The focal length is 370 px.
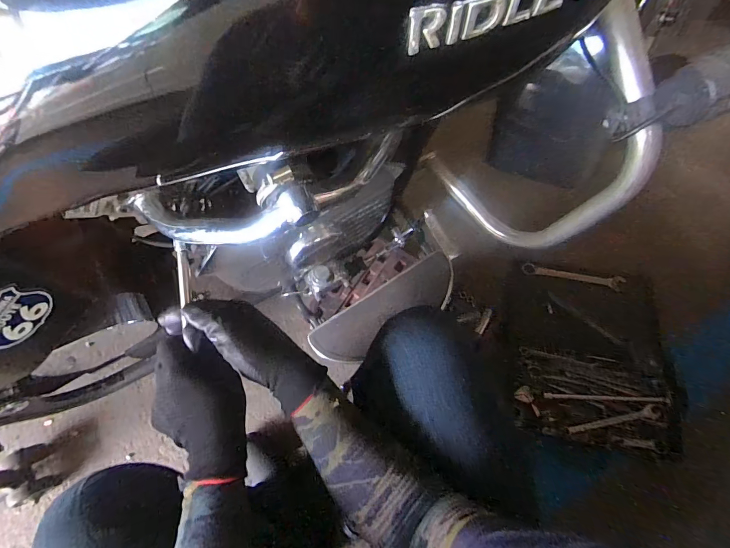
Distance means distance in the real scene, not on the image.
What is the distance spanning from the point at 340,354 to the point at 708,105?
0.590 m

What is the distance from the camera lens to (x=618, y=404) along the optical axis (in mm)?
753

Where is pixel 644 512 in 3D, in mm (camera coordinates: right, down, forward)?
(544, 464, 713)

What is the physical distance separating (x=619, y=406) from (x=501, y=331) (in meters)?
0.269

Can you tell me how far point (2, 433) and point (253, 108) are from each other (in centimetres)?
104.4

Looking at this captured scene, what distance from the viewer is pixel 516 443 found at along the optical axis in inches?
30.97

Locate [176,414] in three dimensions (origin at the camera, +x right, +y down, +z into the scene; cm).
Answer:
(-19.7, 14.7, 38.3)

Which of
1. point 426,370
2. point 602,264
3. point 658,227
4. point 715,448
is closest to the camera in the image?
point 426,370

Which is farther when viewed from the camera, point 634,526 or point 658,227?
point 658,227

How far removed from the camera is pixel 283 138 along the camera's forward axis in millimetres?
295

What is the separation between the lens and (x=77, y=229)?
486 mm

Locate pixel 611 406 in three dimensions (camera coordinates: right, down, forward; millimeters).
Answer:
(507, 273, 753)

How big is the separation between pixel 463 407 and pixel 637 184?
1.052ft

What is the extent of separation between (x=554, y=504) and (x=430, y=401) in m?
0.545

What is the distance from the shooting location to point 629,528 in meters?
0.716

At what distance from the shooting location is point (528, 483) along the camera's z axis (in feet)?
2.524

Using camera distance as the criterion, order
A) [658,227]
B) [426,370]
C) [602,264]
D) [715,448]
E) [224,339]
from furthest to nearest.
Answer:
[602,264], [658,227], [715,448], [426,370], [224,339]

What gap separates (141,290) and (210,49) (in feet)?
1.448

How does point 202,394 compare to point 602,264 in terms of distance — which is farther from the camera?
point 602,264

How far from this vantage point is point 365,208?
1.743 feet

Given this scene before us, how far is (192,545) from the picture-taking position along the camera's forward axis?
33.5 centimetres

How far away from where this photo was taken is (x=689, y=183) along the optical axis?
0.982 metres
